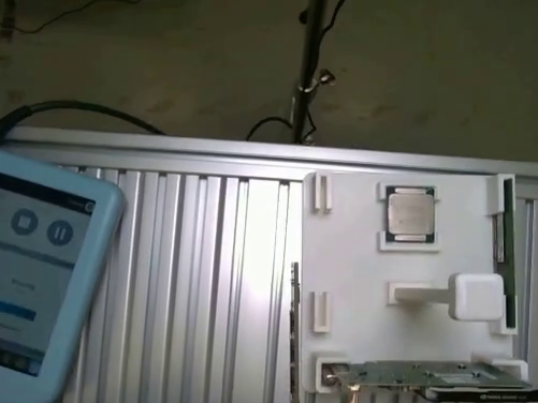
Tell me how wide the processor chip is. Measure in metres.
0.043
